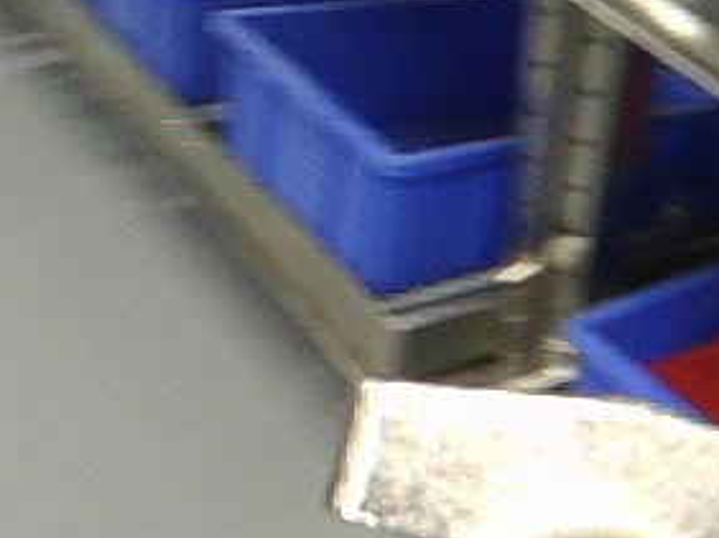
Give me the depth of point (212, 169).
4.9 ft
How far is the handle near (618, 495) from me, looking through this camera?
0.3 ft
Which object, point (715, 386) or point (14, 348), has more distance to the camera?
Point (14, 348)
